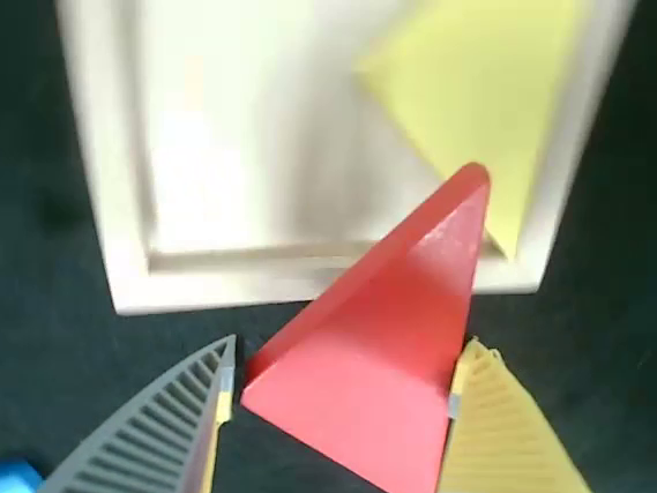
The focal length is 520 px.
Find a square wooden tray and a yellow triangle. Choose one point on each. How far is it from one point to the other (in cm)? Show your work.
Square wooden tray: pixel (118, 208), depth ≈ 14.9 cm
Yellow triangle: pixel (480, 81), depth ≈ 14.2 cm
Difference in the image plane ≈ 10.6 cm
Depth difference = 14.9 − 14.2 = 0.7 cm
Distance = √(difference in the image plane² + depth difference²) = √(10.6² + 0.7²) = 10.6 cm
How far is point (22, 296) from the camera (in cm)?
15.8
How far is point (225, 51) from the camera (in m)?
0.134
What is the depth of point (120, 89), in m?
0.136
